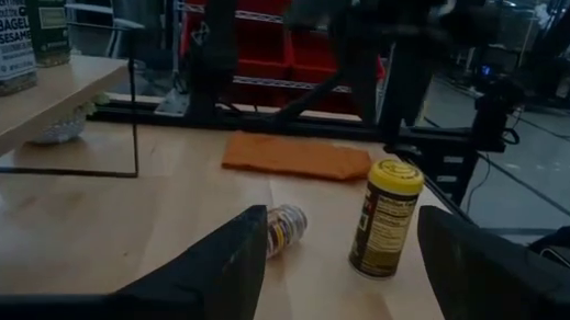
Q: Find the real distance, not the image one, between pixel x=280, y=49 and the small jar at x=286, y=227.
A: 1520 cm B: 375 cm C: 186 cm D: 755 cm
A: C
Q: How far is it from pixel x=411, y=182 over to pixel x=316, y=148?
A: 160 cm B: 33 cm C: 73 cm D: 15 cm
A: B
Q: Can you tell how far the small jar at x=286, y=227 is from the camera?
A: 35 cm B: 17 cm
A: A
